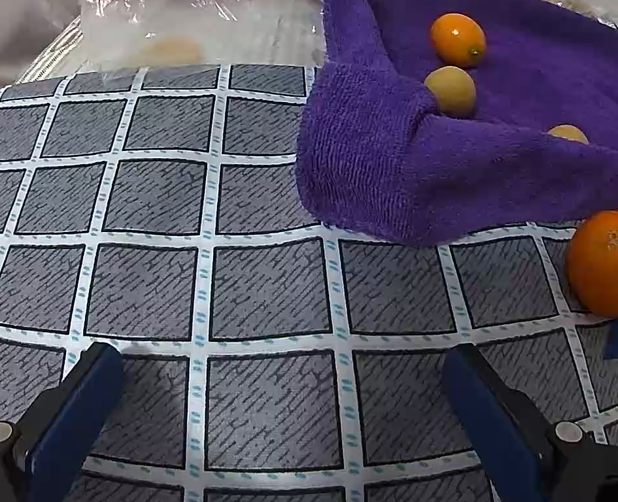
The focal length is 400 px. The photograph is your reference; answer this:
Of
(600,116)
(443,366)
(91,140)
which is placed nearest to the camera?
(443,366)

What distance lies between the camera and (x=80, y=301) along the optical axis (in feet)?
0.38

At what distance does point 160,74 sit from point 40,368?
0.14 metres

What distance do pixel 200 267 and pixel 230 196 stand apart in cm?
3.2

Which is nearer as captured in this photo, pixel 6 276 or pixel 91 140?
pixel 6 276

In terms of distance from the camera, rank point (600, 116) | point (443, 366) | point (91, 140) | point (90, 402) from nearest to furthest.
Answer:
point (90, 402)
point (443, 366)
point (91, 140)
point (600, 116)

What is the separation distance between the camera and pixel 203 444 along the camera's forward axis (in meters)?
0.10

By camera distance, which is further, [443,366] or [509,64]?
[509,64]

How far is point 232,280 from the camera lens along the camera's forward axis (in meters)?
0.13

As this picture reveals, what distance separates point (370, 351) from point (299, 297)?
27mm

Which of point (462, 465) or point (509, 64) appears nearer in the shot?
point (462, 465)

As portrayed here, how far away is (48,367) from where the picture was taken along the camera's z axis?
0.10 m

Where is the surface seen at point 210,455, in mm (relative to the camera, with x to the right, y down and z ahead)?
(-25, 55, 95)

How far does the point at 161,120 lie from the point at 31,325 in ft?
0.34

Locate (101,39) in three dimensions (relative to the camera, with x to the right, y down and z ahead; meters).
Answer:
(-0.120, -0.124, 0.189)

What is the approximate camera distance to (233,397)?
0.10 meters

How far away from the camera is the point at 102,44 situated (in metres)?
0.19

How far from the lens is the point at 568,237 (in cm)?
14.4

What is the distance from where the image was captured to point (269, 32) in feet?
0.73

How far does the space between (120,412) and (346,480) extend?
65 mm

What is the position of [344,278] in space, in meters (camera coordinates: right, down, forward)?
(0.011, 0.009, 0.128)

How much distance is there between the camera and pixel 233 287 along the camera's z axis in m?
0.12

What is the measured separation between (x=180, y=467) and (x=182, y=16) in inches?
9.34
